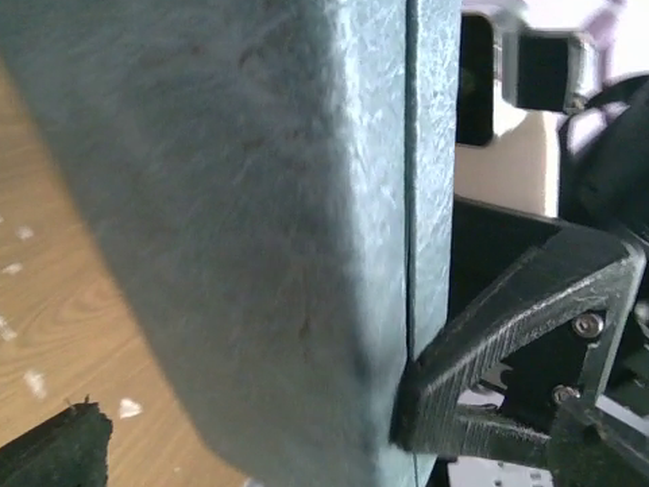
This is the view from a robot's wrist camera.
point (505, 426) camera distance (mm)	123
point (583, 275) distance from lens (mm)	124
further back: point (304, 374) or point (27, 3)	point (304, 374)
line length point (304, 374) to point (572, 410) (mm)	47
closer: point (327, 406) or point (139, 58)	point (139, 58)
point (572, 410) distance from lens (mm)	89
